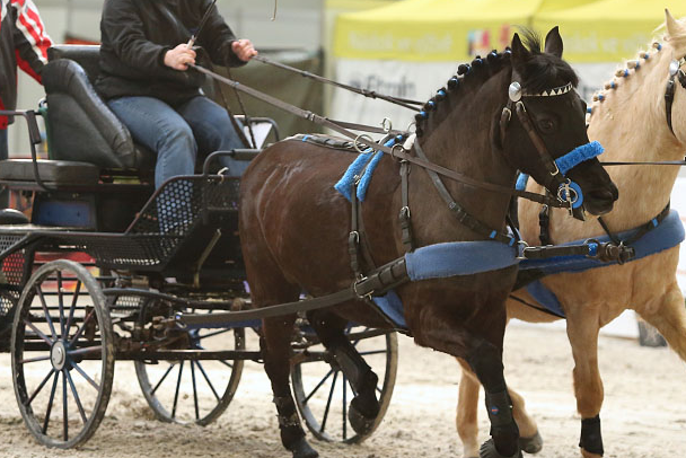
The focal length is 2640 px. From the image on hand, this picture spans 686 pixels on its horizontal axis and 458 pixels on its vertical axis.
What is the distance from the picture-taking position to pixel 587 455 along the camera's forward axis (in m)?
10.5

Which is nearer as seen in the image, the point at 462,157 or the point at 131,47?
the point at 462,157

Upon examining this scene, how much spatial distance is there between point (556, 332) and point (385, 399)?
34.1ft

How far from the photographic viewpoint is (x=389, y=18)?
3010 centimetres

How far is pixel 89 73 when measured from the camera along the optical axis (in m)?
13.0

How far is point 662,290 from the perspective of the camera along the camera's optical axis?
10.2m

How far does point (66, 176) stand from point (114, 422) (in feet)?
7.33

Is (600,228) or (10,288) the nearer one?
(600,228)

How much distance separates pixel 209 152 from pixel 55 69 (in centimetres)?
83

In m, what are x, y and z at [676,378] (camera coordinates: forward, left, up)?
(18.16, -2.29, -1.03)

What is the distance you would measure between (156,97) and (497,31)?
15.8 metres

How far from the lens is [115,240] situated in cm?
1181

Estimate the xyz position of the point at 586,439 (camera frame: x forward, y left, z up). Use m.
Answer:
(10.49, -0.97, -0.84)

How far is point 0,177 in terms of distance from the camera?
1268 cm

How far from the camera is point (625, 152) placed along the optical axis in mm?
10210

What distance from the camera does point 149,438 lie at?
12908 mm

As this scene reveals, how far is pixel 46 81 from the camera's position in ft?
40.9

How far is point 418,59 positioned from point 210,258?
1765cm

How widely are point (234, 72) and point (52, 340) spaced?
61.7ft

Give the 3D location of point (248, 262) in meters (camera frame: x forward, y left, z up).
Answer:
(11.31, 0.40, -0.14)

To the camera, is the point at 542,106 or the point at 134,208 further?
the point at 134,208
